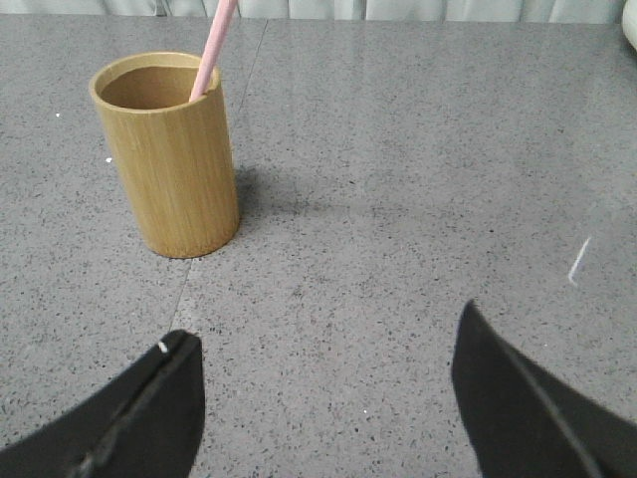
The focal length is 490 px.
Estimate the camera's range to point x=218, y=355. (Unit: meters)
It's 0.323 meters away.
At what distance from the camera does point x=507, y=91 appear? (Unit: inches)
22.0 inches.
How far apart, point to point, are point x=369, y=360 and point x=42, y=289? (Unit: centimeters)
Looks like 24.3 centimeters.
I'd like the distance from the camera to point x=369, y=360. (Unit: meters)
Estimated at 0.318 meters.
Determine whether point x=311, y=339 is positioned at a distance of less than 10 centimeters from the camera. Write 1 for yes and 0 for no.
0
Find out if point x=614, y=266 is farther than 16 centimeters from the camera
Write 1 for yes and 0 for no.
1
